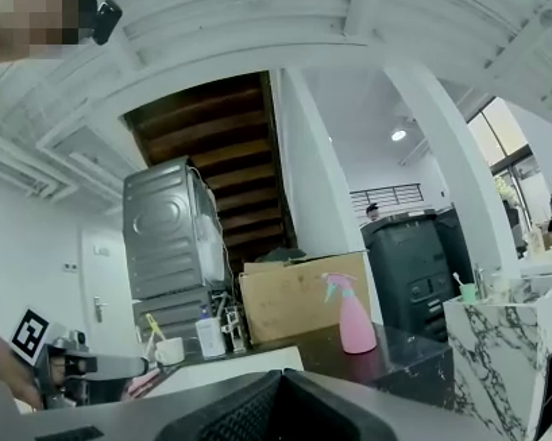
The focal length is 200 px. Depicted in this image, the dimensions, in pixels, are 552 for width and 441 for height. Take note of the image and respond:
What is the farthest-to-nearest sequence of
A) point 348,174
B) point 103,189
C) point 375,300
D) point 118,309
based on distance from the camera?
1. point 348,174
2. point 118,309
3. point 103,189
4. point 375,300

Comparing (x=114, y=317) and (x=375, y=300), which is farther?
(x=114, y=317)

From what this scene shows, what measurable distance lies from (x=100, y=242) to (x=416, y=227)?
140.58 inches

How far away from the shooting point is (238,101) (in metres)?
1.739

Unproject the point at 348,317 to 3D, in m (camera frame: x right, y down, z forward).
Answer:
(0.173, 0.224, 0.423)

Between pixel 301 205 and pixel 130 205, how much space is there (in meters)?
1.493

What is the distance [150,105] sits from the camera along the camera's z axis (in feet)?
5.322

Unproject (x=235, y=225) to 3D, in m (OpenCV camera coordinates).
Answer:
(-0.481, 0.058, 2.425)

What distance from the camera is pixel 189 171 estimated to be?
4.255ft

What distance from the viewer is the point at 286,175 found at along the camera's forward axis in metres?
2.572

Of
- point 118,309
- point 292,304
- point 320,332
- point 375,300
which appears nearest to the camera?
point 320,332

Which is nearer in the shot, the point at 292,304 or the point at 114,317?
the point at 292,304

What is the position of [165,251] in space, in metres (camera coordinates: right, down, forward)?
(-0.636, 0.158, 1.089)

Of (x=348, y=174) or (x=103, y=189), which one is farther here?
(x=348, y=174)

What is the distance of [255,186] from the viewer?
90.58 inches

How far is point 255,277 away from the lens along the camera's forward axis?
779mm

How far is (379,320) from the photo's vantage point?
2.946 feet

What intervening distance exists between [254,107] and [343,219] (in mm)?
1398

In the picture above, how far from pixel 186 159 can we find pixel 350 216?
1.062 metres

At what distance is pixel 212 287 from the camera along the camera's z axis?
107.8 centimetres

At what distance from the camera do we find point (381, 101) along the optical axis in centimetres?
418.4

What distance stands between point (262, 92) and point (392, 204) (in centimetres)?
566.4

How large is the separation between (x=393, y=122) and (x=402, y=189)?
2.246 m
